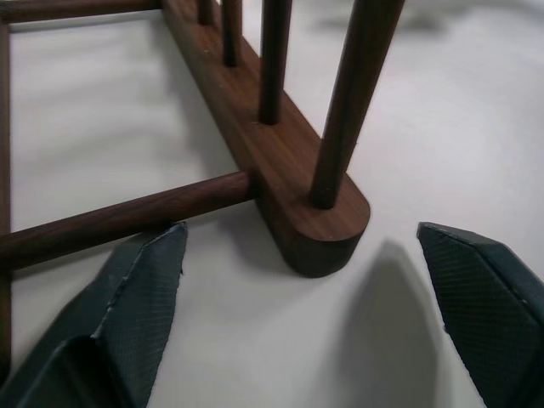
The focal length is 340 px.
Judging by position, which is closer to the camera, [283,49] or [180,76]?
[283,49]

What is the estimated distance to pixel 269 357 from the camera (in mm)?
87

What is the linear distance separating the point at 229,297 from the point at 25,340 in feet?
0.17

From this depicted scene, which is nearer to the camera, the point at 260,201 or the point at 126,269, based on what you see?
the point at 126,269

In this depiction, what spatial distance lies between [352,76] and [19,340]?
0.10m

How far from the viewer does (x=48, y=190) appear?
0.379 feet

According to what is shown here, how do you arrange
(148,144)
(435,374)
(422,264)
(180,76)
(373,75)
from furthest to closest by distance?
(180,76), (148,144), (422,264), (435,374), (373,75)

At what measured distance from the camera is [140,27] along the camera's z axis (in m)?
0.19

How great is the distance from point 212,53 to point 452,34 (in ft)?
0.55

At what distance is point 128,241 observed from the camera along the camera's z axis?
0.260 ft

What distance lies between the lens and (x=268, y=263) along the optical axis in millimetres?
105

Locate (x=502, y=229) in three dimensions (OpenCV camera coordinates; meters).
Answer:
(0.082, 0.009, 0.119)

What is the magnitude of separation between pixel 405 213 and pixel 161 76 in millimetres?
129

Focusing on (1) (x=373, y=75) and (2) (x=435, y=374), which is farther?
(2) (x=435, y=374)

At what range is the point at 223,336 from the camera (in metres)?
0.09

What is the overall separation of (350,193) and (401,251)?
0.03 metres

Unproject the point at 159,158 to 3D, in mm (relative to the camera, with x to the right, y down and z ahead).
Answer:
(-42, -18, 129)

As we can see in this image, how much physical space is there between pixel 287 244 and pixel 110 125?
0.09 metres

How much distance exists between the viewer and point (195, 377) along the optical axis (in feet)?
0.27

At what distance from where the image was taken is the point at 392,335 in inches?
3.67

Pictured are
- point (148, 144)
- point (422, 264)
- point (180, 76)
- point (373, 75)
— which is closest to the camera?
point (373, 75)

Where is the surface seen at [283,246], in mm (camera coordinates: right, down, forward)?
(4, 12, 101)

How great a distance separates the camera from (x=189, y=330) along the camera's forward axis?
0.295 feet
